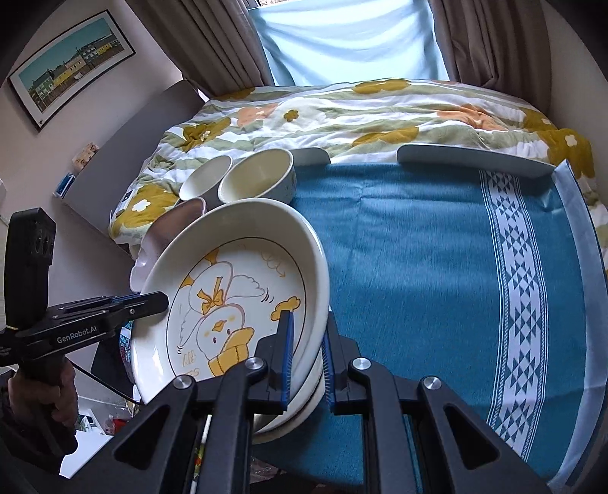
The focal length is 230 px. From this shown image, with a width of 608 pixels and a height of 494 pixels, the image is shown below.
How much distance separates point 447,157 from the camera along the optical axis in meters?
0.249

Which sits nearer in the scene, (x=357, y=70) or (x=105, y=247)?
(x=105, y=247)

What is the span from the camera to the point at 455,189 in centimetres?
24.2

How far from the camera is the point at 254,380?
7.3cm

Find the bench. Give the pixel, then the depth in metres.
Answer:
(418, 266), 0.216 metres

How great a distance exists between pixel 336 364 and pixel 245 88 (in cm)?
159.1

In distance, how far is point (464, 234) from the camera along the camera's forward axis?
214mm

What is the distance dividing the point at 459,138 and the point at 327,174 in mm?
449

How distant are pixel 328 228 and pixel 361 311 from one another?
0.111m

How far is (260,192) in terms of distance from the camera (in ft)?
1.138

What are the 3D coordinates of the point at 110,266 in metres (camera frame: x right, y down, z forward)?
(-0.950, 0.033, 0.850)

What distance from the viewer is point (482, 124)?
1.654ft

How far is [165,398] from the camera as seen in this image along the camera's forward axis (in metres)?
0.057

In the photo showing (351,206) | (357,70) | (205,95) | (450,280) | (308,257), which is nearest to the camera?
(308,257)

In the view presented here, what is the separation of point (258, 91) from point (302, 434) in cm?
151.6

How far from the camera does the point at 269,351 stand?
0.089 m

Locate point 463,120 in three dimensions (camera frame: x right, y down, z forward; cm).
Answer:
(51.1, -44.5, 51.7)

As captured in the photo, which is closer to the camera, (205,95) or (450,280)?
(450,280)
